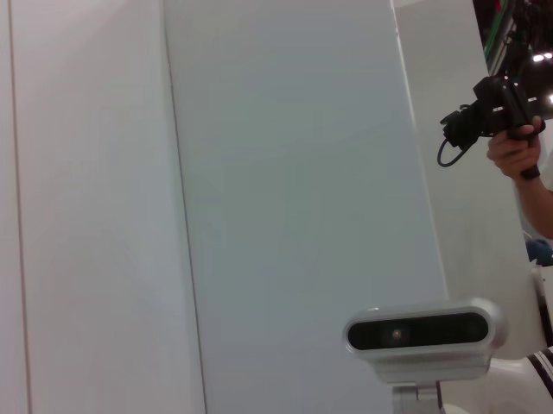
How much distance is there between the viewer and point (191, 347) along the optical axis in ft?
2.752

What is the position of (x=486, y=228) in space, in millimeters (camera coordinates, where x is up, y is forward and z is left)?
(-60, 1795, -727)

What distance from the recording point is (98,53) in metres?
0.707

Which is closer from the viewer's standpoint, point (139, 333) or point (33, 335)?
point (33, 335)

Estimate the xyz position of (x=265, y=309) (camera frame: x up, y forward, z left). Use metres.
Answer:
(-0.158, 0.840, 0.008)

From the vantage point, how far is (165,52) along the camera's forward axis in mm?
923

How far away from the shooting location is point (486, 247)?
70.35 inches

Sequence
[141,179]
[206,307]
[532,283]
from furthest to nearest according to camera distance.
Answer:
[532,283] → [206,307] → [141,179]

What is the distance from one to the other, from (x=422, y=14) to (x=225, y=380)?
158.9 centimetres

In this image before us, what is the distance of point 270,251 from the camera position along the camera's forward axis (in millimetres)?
846

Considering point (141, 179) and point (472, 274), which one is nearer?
point (141, 179)

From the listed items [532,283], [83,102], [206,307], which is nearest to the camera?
[83,102]

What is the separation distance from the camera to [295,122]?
85.6 cm

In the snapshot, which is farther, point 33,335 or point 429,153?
point 429,153

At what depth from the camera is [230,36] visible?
0.901 m

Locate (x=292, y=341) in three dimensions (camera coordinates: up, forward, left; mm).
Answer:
(-205, 825, -34)

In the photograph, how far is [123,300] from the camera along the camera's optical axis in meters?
0.667

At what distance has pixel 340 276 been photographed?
2.672 feet

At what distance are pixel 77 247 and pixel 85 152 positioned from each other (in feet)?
0.401

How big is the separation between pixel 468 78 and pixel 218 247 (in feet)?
4.480

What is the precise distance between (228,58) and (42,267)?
50.9 cm

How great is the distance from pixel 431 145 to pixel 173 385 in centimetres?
139.9

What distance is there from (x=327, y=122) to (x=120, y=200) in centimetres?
34.8
